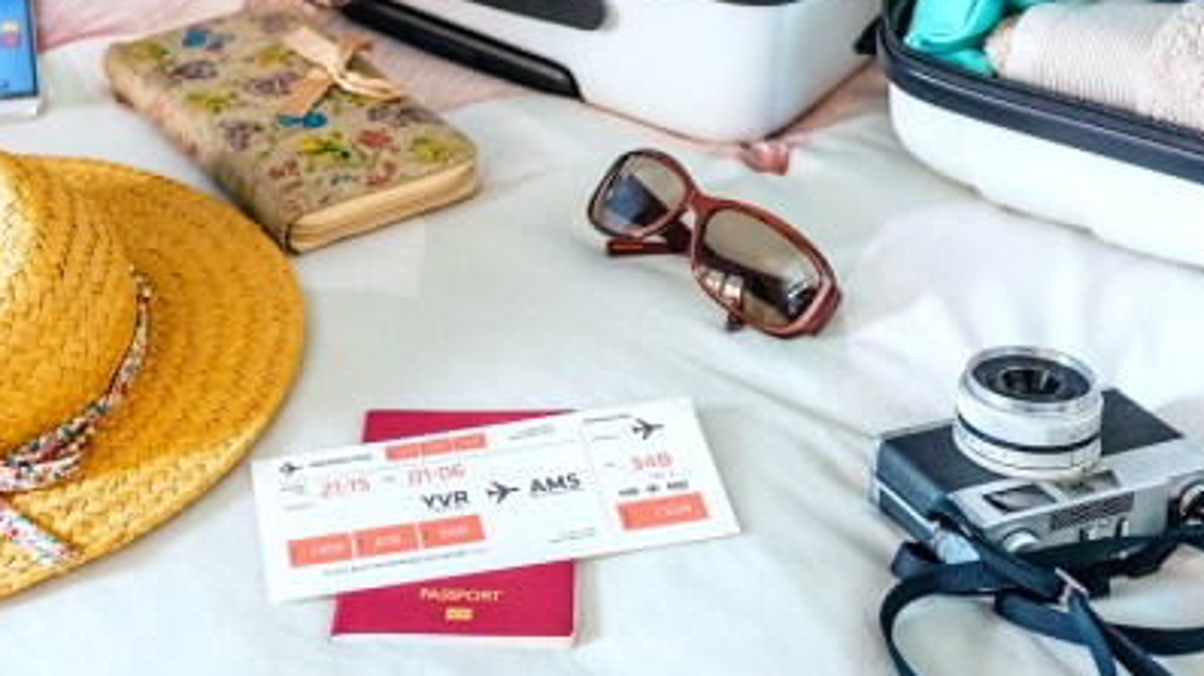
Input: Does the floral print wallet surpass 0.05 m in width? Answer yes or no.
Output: Yes
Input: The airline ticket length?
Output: Around 0.18 m
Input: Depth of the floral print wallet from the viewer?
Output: Around 1.44 m
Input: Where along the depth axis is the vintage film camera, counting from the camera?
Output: Around 1.23 m
